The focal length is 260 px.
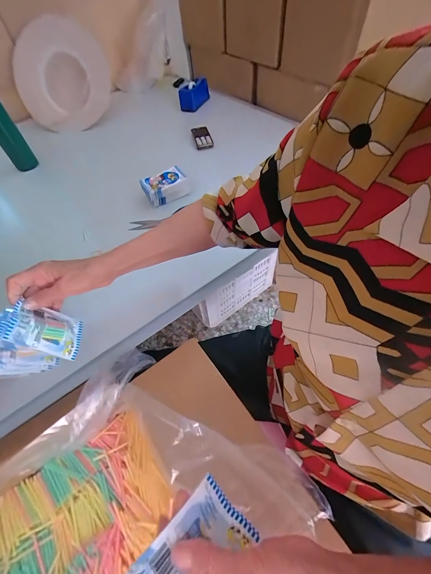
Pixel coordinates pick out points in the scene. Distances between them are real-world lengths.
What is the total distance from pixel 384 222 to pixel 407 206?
17mm

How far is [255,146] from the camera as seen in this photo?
1250 mm

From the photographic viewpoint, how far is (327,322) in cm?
24.2

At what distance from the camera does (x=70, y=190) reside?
117.5 centimetres

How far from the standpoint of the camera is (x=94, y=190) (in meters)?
1.22

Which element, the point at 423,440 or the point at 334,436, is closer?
the point at 423,440

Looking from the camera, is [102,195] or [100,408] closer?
[100,408]

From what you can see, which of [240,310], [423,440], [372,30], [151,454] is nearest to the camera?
[423,440]

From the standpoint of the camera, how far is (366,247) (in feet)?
0.69

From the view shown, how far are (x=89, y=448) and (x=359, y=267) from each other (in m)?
0.46

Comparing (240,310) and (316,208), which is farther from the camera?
(240,310)

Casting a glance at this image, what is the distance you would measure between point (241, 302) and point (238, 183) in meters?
0.89

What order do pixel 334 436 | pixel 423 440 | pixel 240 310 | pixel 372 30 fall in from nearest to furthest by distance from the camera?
pixel 423 440 < pixel 334 436 < pixel 372 30 < pixel 240 310

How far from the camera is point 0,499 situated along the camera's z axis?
1.205 ft

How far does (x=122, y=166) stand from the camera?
3.832 feet

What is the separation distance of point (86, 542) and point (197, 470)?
188 mm

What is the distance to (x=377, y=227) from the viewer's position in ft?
0.64

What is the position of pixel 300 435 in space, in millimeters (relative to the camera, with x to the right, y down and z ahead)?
(105, 184, 316)

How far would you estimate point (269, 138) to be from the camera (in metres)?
1.18

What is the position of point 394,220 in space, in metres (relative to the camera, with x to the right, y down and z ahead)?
(0.129, -0.048, 0.184)

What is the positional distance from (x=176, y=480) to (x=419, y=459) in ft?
0.84

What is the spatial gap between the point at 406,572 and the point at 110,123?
4.362 feet

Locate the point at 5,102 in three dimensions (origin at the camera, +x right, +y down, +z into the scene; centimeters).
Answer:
(-95.2, -83.5, 115.4)
